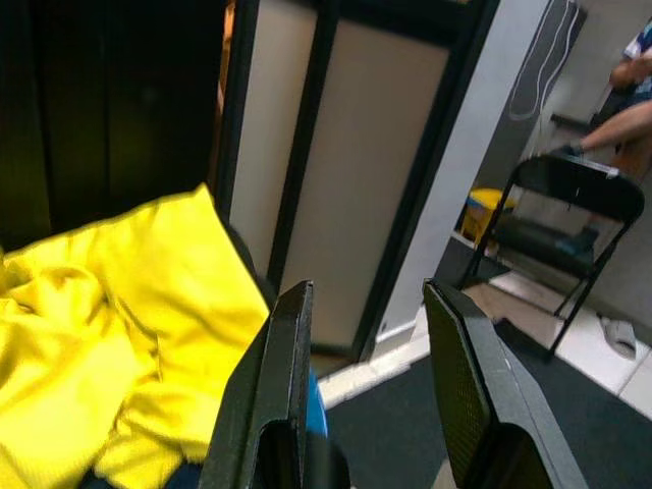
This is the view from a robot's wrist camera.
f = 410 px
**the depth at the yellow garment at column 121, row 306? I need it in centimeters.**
about 26.6 cm

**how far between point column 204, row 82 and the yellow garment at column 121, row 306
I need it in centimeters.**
about 19.9 cm

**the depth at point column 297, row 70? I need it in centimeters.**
about 81.7 cm

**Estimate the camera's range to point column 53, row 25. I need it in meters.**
about 0.270 m

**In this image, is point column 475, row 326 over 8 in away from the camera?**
no

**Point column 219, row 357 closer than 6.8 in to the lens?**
no

